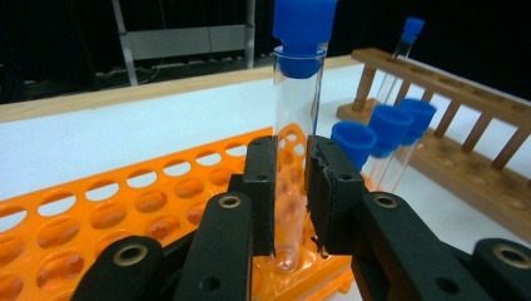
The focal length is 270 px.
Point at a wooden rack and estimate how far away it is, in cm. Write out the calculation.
Pixel: (489, 186)
Edges: (424, 174), (480, 87)
Apparent size = √((480 − 424)² + (174 − 87)²) = 103 px
Actual size ≈ 8.9 cm
Distance = focal length × actual size / apparent size = 270 × 8.9 / 103 = 23.3 cm
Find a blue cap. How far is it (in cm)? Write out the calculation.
Pixel: (391, 119)
Edges: (373, 154), (397, 107)
Apparent size = √((397 − 373)² + (154 − 107)²) = 53 px
Actual size ≈ 2.2 cm
Distance = focal length × actual size / apparent size = 270 × 2.2 / 53 = 11.2 cm
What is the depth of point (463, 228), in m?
0.218
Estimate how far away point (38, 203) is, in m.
0.149
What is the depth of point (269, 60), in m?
2.369
